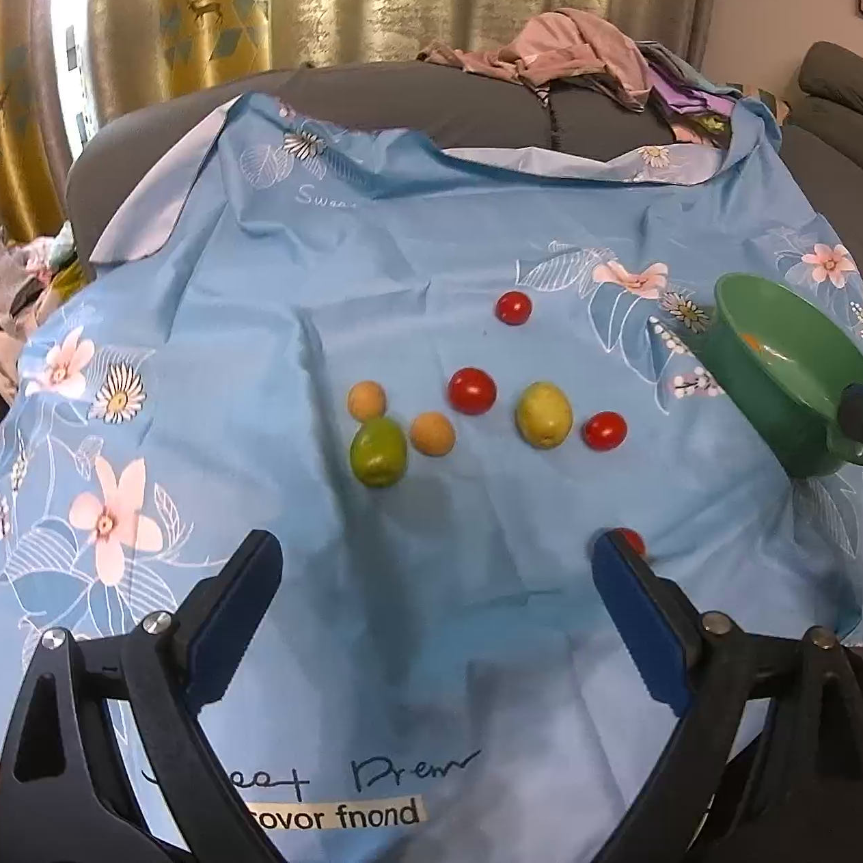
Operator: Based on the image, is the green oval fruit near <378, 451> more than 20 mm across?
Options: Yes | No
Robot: Yes
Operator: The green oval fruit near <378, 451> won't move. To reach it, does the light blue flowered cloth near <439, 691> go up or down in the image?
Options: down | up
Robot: up
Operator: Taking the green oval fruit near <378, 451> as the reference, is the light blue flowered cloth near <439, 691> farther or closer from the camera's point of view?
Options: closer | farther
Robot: closer
